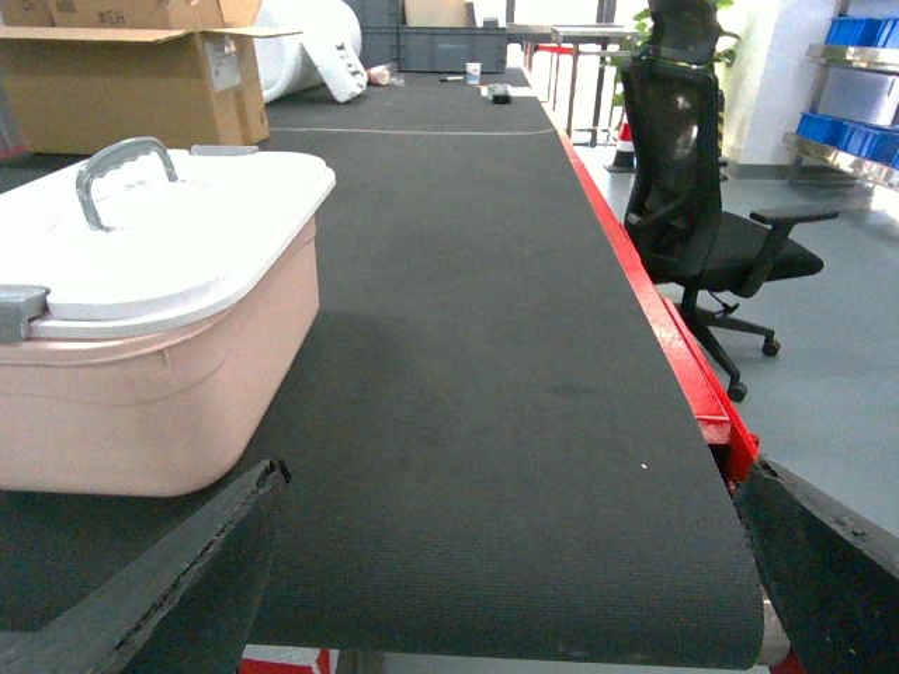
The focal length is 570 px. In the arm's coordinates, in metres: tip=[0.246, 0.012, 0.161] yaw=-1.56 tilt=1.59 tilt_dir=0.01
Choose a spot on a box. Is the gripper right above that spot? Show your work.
Box: pixel (155, 381)
Where the gripper would land: below the picture
Error right in the picture ~ -0.176 m
Error up in the picture ~ 0.182 m
Picture right, in the arm's axes = (cos(yaw), sin(yaw)) = (cos(-1.56), sin(-1.56)) = (0.011, -1.000)
Picture up, in the arm's axes = (-sin(yaw), cos(yaw)) = (1.000, 0.011)
Move = error right * picture right + error up * picture up = -0.176 * (0.011, -1.000) + 0.182 * (1.000, 0.011) = (0.180, 0.178) m
Target = tip + move = (0.246, 0.012) + (0.180, 0.178) = (0.426, 0.190) m
Length of the move = sqrt(0.180**2 + 0.178**2) = 0.253 m
Lined up (within 0.02 m)? 0.253 >= 0.02, so no
